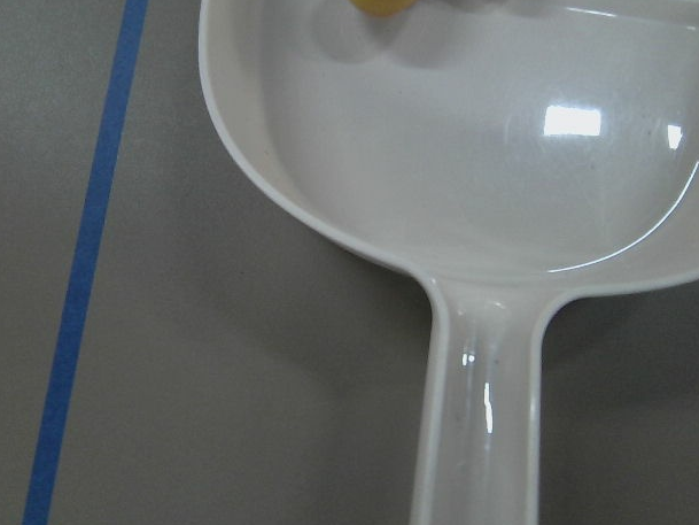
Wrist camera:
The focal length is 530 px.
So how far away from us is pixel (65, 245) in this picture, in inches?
8.8 in
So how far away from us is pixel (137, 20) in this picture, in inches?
9.4 in
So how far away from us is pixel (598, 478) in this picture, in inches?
8.0 in
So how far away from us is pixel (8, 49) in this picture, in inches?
9.4 in
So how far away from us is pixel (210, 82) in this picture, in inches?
7.3 in
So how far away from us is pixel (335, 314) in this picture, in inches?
8.5 in
